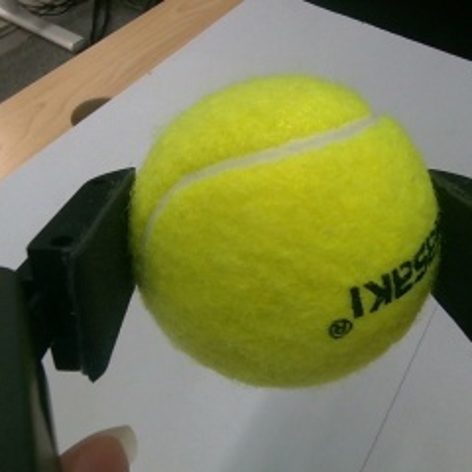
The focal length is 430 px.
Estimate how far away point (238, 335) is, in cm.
8.5
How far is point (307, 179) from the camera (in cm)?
7.8
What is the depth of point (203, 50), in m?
0.410
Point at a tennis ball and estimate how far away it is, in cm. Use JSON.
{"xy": [284, 240], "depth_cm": 7.8}
